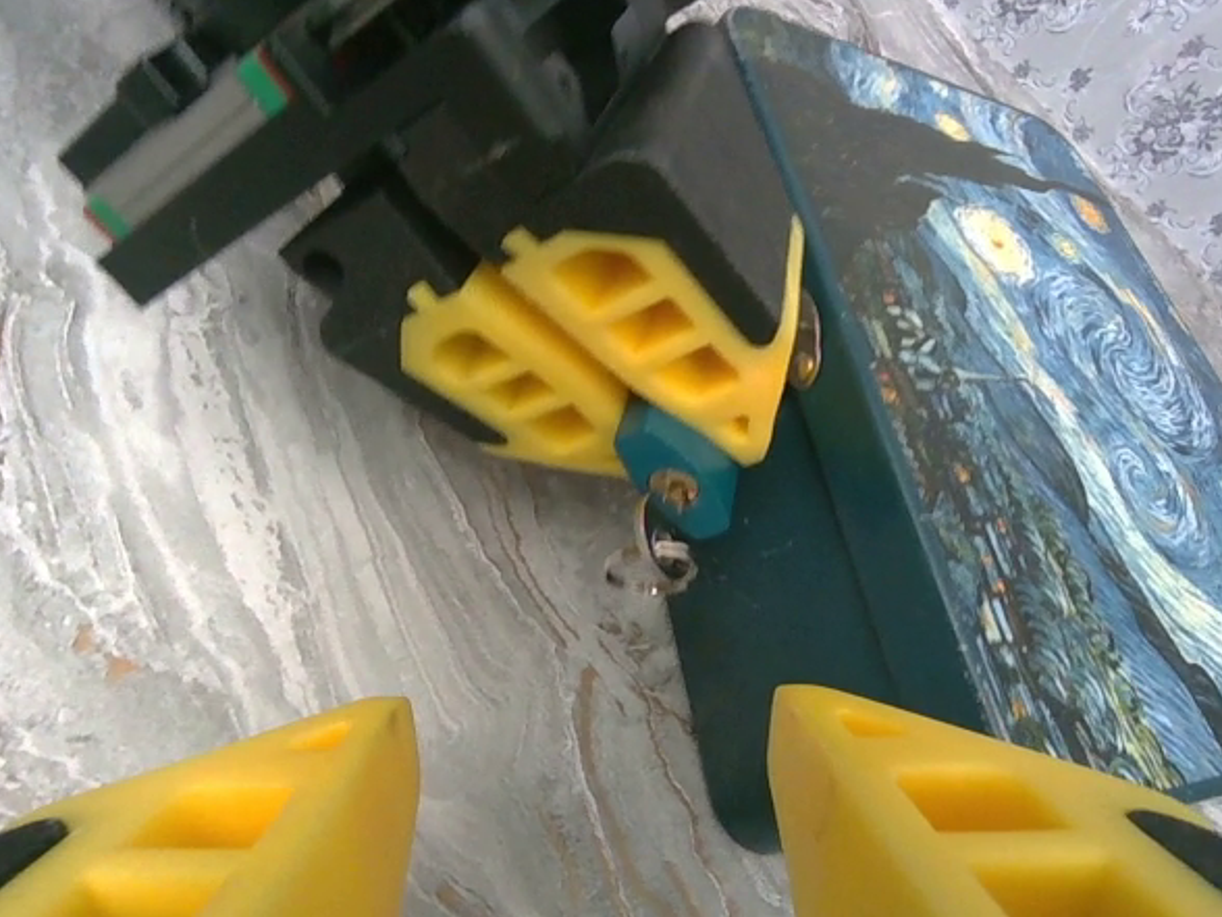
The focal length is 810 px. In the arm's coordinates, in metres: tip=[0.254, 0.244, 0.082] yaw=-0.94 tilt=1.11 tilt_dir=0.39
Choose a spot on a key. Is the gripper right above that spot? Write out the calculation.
Key: pixel (649, 558)
Where the gripper would land: (430, 820)
Error right in the image ≈ 0.022 m
Error up in the image ≈ 0.035 m
Image right, in the arm's axes = (cos(yaw), sin(yaw)) = (cos(-0.94), sin(-0.94)) = (0.590, -0.808)
Image up, in the arm's axes = (-sin(yaw), cos(yaw)) = (0.808, 0.590)
Move = error right · image right + error up · image up = 0.022 · (0.590, -0.808) + 0.035 · (0.808, 0.590) = (0.041, 0.003) m
Goal = tip + move = (0.254, 0.244) + (0.041, 0.003) = (0.295, 0.247) m
Length of the move = √(0.041² + 0.003²) = 0.041 m
Lined up (within 0.02 m)? 0.041 ≥ 0.02, so no
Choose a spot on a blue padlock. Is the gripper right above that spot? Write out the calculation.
Blue padlock: pixel (670, 473)
Where the gripper would land: (430, 820)
Error right in the image ≈ 0.017 m
Error up in the image ≈ 0.042 m
Image right, in the arm's axes = (cos(yaw), sin(yaw)) = (cos(-0.94), sin(-0.94)) = (0.590, -0.808)
Image up, in the arm's axes = (-sin(yaw), cos(yaw)) = (0.808, 0.590)
Move = error right · image right + error up · image up = 0.017 · (0.590, -0.808) + 0.042 · (0.808, 0.590) = (0.044, 0.011) m
Goal = tip + move = (0.254, 0.244) + (0.044, 0.011) = (0.298, 0.255) m
Length of the move = √(0.044² + 0.011²) = 0.045 m
Lined up (within 0.02 m)? 0.045 ≥ 0.02, so no
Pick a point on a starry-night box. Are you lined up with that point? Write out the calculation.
Starry-night box: pixel (998, 402)
Where the gripper would land: (430, 820)
Error right in the image ≈ 0.080 m
Error up in the image ≈ 0.063 m
Image right, in the arm's axes = (cos(yaw), sin(yaw)) = (cos(-0.94), sin(-0.94)) = (0.590, -0.808)
Image up, in the arm's axes = (-sin(yaw), cos(yaw)) = (0.808, 0.590)
Move = error right · image right + error up · image up = 0.080 · (0.590, -0.808) + 0.063 · (0.808, 0.590) = (0.098, -0.027) m
Goal = tip + move = (0.254, 0.244) + (0.098, -0.027) = (0.352, 0.217) m
Length of the move = √(0.098² + (-0.027)²) = 0.102 m
Lined up (within 0.02 m)? 0.102 ≥ 0.02, so no
